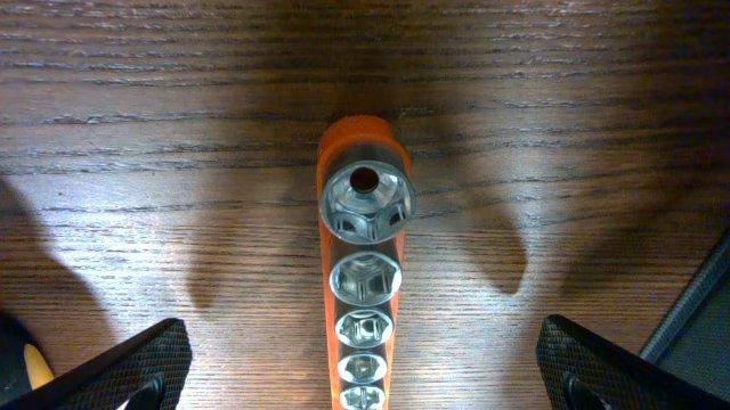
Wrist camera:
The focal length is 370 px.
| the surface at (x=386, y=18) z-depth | 2.6 inches. |
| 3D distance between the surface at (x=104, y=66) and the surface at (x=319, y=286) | 2.6 inches. |
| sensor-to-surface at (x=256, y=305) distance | 4.0 inches. |
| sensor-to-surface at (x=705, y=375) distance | 4.1 inches. |
